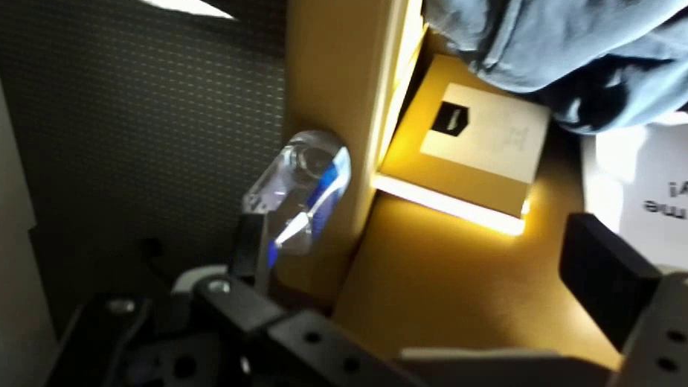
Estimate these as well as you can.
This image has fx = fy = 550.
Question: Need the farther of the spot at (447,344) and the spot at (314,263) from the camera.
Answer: the spot at (314,263)

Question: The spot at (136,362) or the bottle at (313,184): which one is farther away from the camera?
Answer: the bottle at (313,184)

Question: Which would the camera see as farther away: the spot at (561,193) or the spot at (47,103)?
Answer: the spot at (47,103)

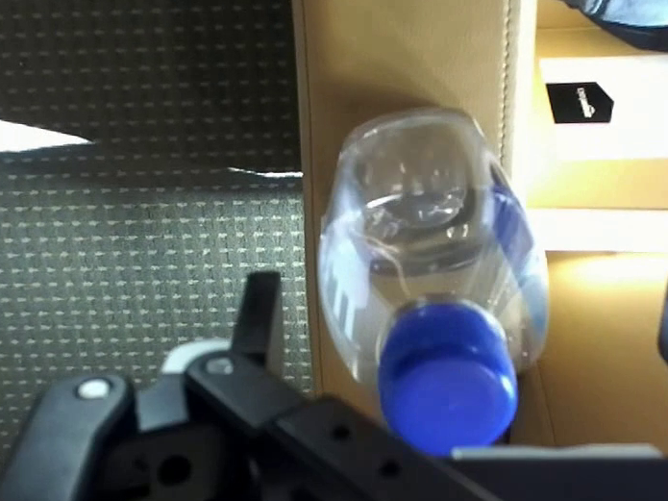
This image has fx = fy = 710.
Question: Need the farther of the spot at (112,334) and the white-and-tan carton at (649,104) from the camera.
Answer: the spot at (112,334)

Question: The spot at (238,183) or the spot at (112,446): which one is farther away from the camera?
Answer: the spot at (238,183)

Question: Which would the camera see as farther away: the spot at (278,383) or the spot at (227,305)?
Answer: the spot at (227,305)

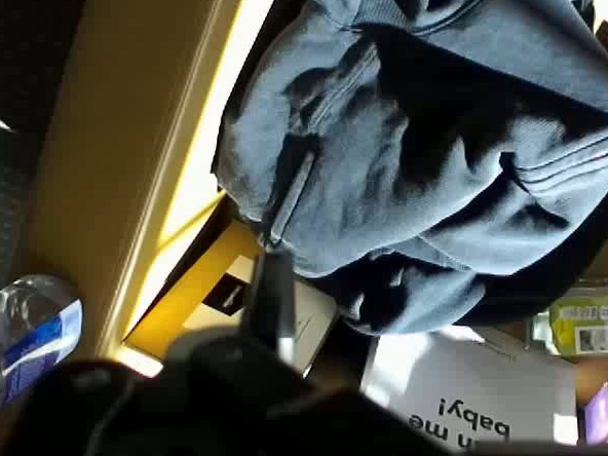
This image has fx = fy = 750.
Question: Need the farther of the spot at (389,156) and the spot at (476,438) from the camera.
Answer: the spot at (476,438)

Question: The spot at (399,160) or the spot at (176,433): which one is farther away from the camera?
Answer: the spot at (399,160)

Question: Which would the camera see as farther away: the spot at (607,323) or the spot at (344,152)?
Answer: the spot at (607,323)

